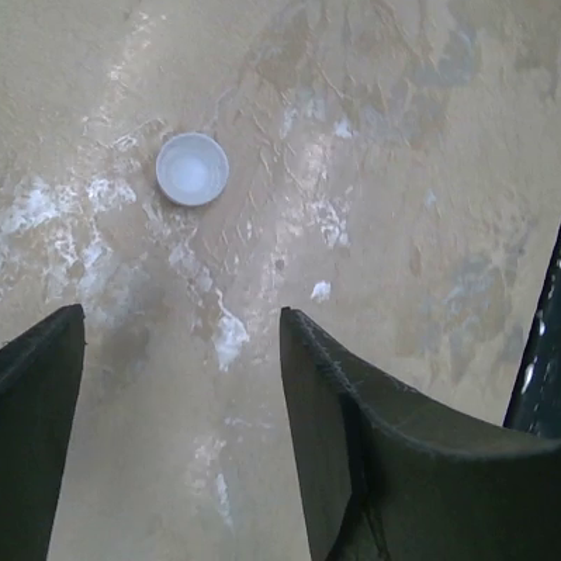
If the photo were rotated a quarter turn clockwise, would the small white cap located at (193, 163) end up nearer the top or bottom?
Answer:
top
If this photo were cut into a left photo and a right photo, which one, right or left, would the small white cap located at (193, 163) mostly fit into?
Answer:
left
